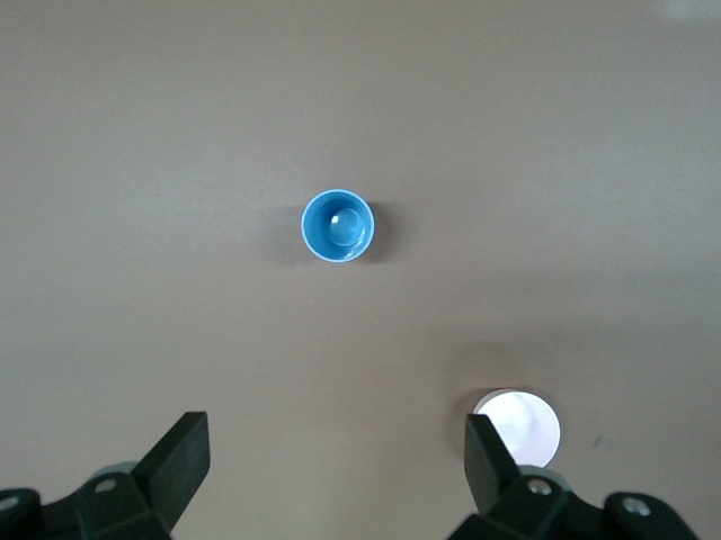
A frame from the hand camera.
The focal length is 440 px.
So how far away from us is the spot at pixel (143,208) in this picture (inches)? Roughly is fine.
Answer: 24
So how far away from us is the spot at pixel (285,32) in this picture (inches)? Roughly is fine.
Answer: 22
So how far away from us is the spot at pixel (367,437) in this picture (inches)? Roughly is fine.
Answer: 25
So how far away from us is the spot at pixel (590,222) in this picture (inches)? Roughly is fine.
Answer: 23
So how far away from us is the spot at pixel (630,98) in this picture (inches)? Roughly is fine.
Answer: 22
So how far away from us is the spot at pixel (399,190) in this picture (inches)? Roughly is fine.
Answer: 23
